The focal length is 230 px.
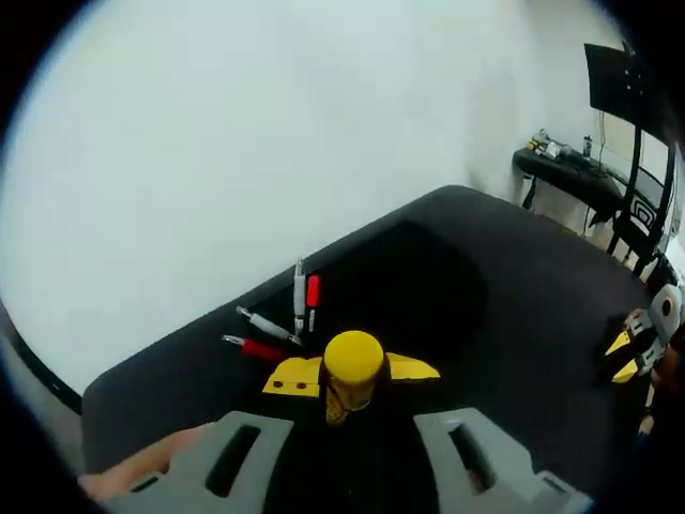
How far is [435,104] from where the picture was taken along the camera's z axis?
0.420m

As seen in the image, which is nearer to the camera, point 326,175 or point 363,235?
point 326,175

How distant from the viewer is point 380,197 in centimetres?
46.2

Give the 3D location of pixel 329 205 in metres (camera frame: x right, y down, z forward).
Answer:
(-0.034, -0.092, 0.399)

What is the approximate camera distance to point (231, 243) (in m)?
0.323

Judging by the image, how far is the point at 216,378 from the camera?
0.769ft

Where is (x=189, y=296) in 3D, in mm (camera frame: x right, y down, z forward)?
(-264, 66, 307)

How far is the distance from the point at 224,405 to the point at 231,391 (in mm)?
23

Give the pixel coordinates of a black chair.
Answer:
(642, 161)

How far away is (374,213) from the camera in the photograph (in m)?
0.472

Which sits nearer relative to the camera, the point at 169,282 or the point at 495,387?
the point at 495,387

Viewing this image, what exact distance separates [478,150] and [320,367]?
0.795m

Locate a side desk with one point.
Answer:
(567, 171)

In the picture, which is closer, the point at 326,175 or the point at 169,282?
the point at 169,282

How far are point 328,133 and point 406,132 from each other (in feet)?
0.621

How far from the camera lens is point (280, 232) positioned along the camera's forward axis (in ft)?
1.209

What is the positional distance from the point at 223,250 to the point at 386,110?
38.7 cm

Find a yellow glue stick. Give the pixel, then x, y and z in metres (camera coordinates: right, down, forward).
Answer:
(353, 359), at (0.003, 0.050, 0.103)

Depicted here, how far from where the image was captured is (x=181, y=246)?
0.881 ft

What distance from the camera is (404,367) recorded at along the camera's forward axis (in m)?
0.093

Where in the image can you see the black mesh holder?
(417,284)
